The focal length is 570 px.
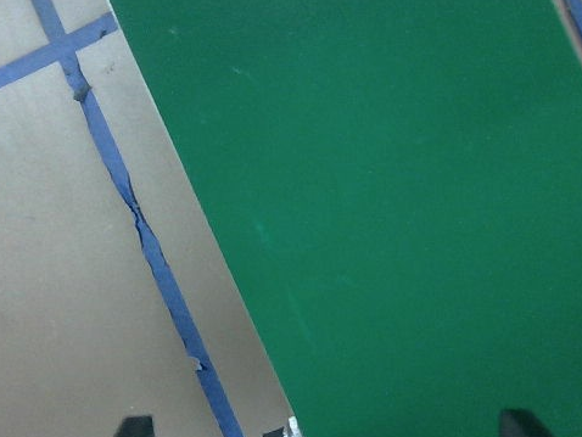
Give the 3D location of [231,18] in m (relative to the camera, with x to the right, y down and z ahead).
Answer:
(-0.022, -0.075, 0.213)

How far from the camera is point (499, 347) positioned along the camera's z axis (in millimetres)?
211

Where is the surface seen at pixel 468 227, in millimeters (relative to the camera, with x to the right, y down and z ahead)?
(65, 3, 211)

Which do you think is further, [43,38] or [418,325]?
[43,38]

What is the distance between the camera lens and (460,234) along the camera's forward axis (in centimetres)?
21.1

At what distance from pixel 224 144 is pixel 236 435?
161mm

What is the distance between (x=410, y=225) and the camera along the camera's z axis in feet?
0.69

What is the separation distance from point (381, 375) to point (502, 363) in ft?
0.15

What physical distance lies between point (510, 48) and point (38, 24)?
23.1 cm

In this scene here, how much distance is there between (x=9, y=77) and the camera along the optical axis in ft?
0.97

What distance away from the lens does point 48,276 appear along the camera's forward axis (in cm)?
29.7

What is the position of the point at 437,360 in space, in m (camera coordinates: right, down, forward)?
(0.055, 0.053, 0.213)

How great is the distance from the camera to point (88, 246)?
0.968 ft

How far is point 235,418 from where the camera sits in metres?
0.29

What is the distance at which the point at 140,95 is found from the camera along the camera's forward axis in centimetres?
29.0

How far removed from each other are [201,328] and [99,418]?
0.07 m

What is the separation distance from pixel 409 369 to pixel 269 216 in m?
0.08

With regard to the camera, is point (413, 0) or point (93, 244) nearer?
point (413, 0)

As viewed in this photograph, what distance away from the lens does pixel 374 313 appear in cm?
21.3

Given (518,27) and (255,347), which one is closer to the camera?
(518,27)
